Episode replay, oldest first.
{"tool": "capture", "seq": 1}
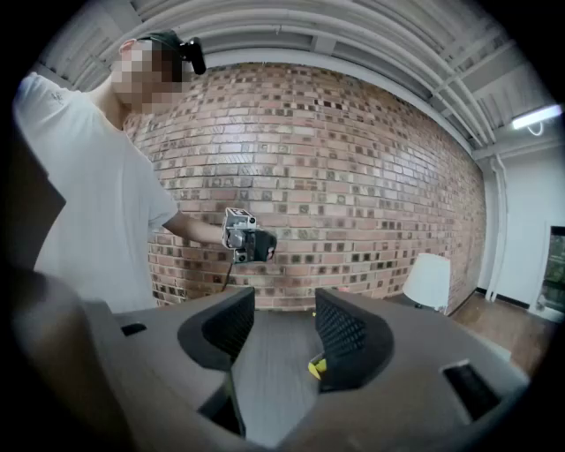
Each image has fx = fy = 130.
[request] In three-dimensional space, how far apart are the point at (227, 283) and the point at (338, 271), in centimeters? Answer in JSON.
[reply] {"value_cm": 57.8}
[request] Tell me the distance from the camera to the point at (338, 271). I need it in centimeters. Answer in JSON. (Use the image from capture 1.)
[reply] {"value_cm": 64.8}
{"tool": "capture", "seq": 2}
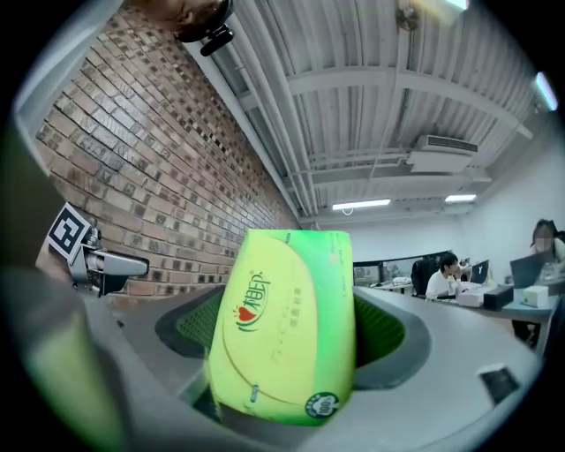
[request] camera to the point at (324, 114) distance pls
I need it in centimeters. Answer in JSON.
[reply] {"value_cm": 138.5}
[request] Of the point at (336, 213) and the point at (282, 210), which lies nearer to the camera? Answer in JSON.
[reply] {"value": "point at (282, 210)"}
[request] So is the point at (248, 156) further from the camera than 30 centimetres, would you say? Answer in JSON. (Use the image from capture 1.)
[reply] {"value": true}
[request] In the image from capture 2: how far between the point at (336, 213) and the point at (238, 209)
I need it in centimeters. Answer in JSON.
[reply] {"value_cm": 283.3}
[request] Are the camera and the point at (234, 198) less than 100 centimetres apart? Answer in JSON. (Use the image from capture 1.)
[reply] {"value": true}
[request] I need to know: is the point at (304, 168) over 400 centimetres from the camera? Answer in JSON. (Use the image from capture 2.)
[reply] {"value": false}
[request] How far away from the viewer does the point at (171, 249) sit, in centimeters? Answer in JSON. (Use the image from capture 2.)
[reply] {"value_cm": 50.2}
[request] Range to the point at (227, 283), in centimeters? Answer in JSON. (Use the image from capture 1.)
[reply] {"value_cm": 61.1}
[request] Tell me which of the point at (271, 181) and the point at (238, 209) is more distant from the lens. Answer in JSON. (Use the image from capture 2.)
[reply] {"value": "point at (271, 181)"}
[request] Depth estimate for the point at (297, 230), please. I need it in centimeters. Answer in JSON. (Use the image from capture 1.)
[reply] {"value_cm": 62.6}
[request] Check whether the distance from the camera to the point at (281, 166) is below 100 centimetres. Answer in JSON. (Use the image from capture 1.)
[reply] {"value": true}
